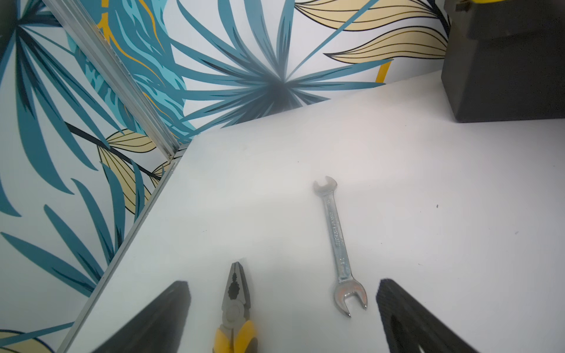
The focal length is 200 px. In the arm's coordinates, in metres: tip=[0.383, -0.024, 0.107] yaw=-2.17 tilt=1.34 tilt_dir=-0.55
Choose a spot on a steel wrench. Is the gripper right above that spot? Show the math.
Steel wrench: at (335, 241)
Where the gripper would land: (310, 340)
Error right in the picture ≈ 0.036 m
Error up in the picture ≈ 0.074 m
Picture right, in the arm's axes = (cos(yaw), sin(yaw)) = (cos(-2.17), sin(-2.17)) = (-0.564, -0.826)
Picture up, in the arm's axes = (-sin(yaw), cos(yaw)) = (0.826, -0.564)
Move = error right × picture right + error up × picture up = 0.036 × (-0.564, -0.826) + 0.074 × (0.826, -0.564) = (0.041, -0.071) m
Target = tip + move = (0.383, -0.024) + (0.041, -0.071) = (0.424, -0.095) m
Length of the move = √(0.041² + (-0.071)²) = 0.082 m
Lined up (within 0.02 m)? 0.082 ≥ 0.02, so no
